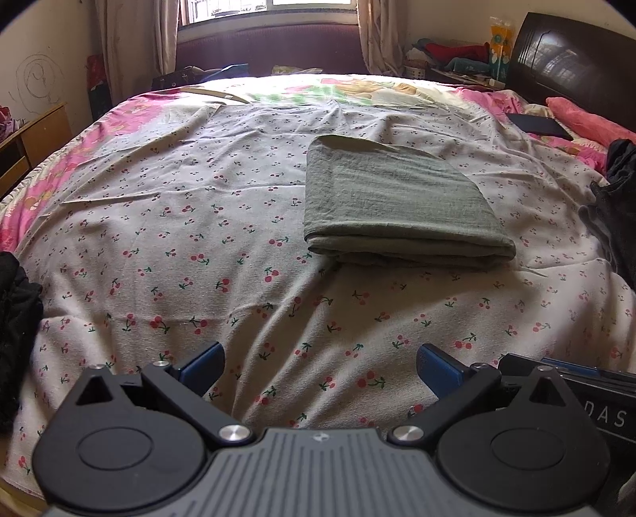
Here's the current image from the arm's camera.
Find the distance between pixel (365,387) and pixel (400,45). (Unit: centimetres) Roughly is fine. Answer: It's about 238 centimetres.
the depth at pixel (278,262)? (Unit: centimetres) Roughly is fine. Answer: Somewhere near 27 centimetres.
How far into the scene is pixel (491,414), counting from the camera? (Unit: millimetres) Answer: About 60 millimetres from the camera.
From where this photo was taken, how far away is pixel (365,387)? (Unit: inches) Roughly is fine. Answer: Roughly 8 inches from the viewpoint.
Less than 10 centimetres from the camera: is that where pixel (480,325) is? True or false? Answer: false
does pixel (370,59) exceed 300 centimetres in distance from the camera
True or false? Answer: false
